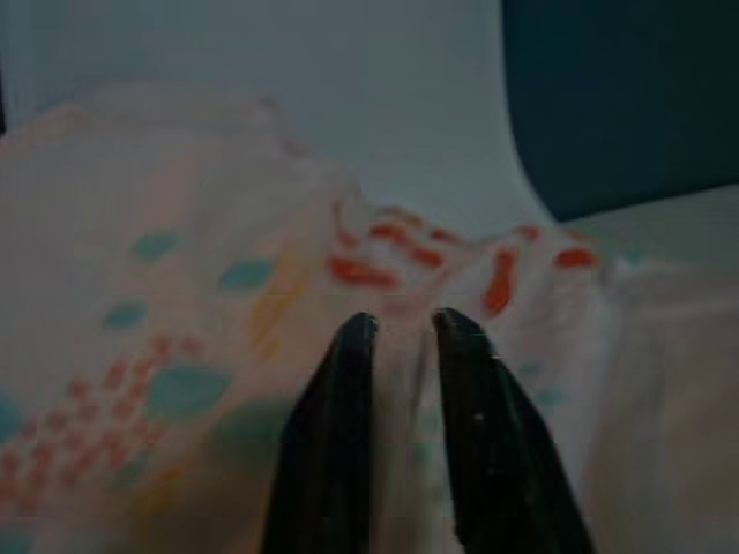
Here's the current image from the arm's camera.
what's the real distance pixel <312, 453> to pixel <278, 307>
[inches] about 3.2 inches
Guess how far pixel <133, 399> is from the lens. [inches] about 5.0 inches
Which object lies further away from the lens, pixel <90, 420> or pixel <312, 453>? pixel <90, 420>
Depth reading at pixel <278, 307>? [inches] about 5.8 inches
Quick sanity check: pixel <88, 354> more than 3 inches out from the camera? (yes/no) yes
